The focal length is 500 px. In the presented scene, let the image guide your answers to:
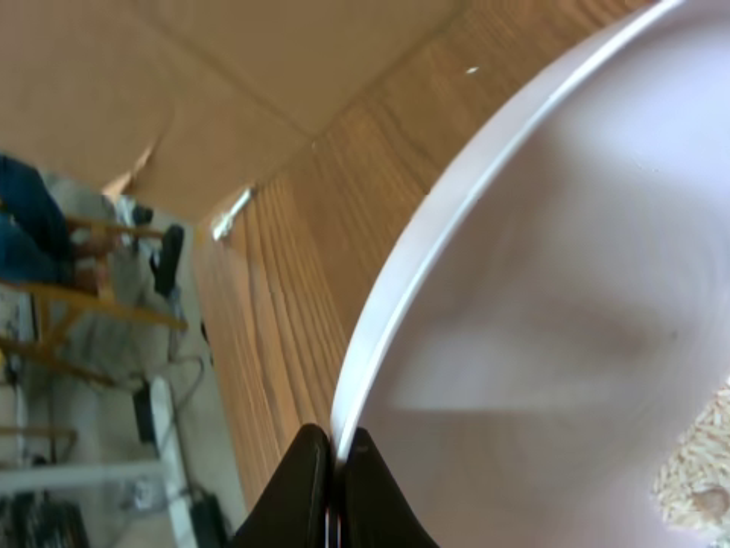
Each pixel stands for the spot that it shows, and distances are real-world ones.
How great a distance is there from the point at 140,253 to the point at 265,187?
6.251 ft

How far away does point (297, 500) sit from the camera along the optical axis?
6.4 centimetres

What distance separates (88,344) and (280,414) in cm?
218.1

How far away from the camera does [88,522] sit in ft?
5.79

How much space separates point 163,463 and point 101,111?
1611 millimetres

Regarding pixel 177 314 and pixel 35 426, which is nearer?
pixel 177 314

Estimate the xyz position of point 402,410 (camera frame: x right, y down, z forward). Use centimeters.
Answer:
(0.8, 3.0, 11.1)

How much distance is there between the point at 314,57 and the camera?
0.39m

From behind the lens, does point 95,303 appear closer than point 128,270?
Yes

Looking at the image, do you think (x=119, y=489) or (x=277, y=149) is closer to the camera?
(x=277, y=149)

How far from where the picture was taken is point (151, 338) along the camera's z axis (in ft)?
6.37

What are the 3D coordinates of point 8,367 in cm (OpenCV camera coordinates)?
(-198.8, 52.1, 261.1)

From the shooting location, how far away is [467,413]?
122mm

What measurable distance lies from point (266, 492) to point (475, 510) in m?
0.08

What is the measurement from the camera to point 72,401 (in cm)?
219.2

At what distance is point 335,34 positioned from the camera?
384 millimetres

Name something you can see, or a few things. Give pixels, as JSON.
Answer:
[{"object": "large plate", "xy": [561, 274]}]

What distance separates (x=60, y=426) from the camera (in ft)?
7.20
